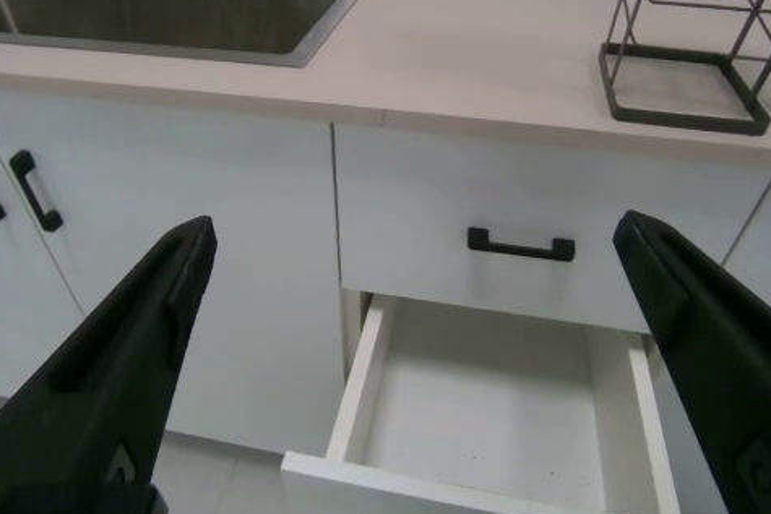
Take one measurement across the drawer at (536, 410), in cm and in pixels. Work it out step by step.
True size ≈ 33.7 cm
Opposite edges: (340, 410), (656, 410)
Size in the image = 656 - 340 = 316 px
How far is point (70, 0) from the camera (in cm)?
89.6
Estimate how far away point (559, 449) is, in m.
0.669
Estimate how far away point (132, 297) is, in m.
0.097
